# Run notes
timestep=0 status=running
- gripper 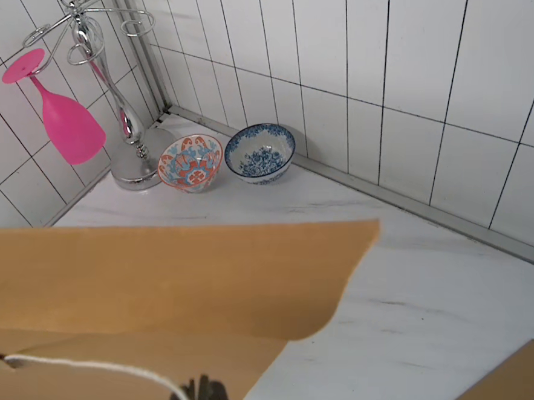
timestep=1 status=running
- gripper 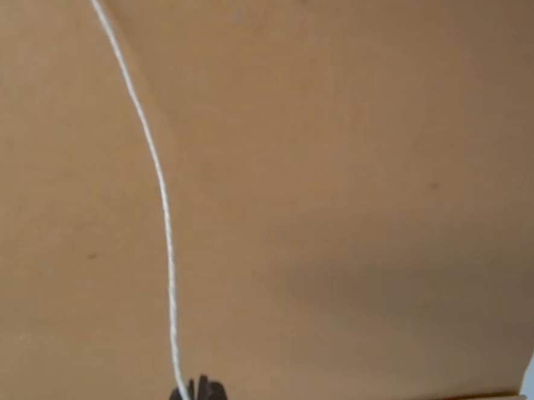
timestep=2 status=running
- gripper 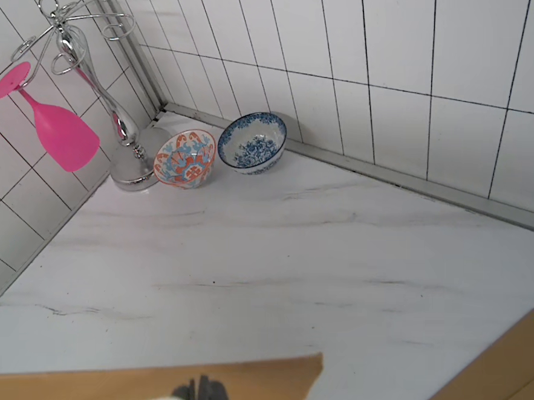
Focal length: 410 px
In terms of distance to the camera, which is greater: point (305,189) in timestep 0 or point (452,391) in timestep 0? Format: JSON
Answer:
{"answer": "point (305,189) in timestep 0"}
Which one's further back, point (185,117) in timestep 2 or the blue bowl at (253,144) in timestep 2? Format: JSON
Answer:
{"answer": "point (185,117) in timestep 2"}
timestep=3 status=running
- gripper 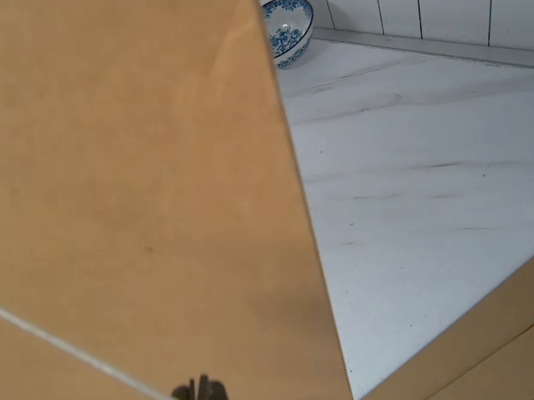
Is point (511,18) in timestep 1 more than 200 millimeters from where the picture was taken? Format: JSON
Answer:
{"answer": false}
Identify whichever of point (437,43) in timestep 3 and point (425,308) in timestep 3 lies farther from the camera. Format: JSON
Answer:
{"answer": "point (437,43) in timestep 3"}
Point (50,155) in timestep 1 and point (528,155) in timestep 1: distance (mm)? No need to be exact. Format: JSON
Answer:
{"answer_mm": 118}
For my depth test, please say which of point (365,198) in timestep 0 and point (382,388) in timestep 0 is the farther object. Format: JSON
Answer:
{"answer": "point (365,198) in timestep 0"}
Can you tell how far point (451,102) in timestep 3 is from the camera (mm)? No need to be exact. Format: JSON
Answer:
{"answer_mm": 504}
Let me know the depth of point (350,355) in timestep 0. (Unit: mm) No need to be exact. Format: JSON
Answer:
{"answer_mm": 530}
